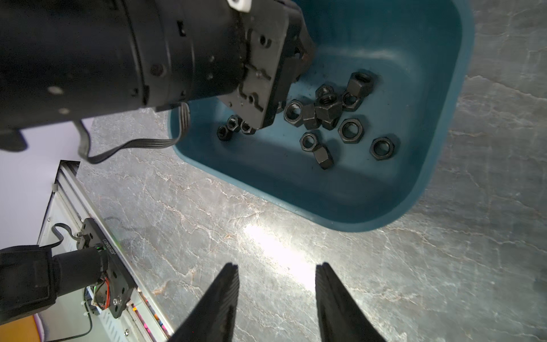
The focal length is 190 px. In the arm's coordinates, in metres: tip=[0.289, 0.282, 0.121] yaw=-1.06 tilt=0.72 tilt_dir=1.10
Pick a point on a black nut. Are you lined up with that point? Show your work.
Black nut: at (382, 147)
Where the gripper would land if lowered vertically: (322, 233)
Gap right in the image ~ 0.056 m
Gap up in the image ~ 0.076 m
Image right, in the arm's axes = (cos(yaw), sin(yaw)) = (cos(-1.06), sin(-1.06)) = (0.489, -0.872)
Image up, in the arm's axes = (-sin(yaw), cos(yaw)) = (0.872, 0.489)
Move = gap right * image right + gap up * image up = 0.056 * (0.489, -0.872) + 0.076 * (0.872, 0.489) = (0.094, -0.012) m
Goal = tip + move = (0.289, 0.282) + (0.094, -0.012) = (0.383, 0.270) m
Length of the move = sqrt(0.094**2 + (-0.012)**2) = 0.095 m
Lined up (within 0.02 m)? 0.095 >= 0.02, so no
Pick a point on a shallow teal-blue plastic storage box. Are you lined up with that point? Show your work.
Shallow teal-blue plastic storage box: at (405, 39)
Where the gripper would land if lowered vertically: (322, 233)
Gap right in the image ~ 0.074 m
Gap up in the image ~ 0.151 m
Image right, in the arm's axes = (cos(yaw), sin(yaw)) = (cos(-1.06), sin(-1.06)) = (0.489, -0.872)
Image up, in the arm's axes = (-sin(yaw), cos(yaw)) = (0.872, 0.489)
Move = gap right * image right + gap up * image up = 0.074 * (0.489, -0.872) + 0.151 * (0.872, 0.489) = (0.168, 0.009) m
Goal = tip + move = (0.289, 0.282) + (0.168, 0.009) = (0.457, 0.291) m
Length of the move = sqrt(0.168**2 + 0.009**2) = 0.168 m
Lined up (within 0.02 m)? 0.168 >= 0.02, so no
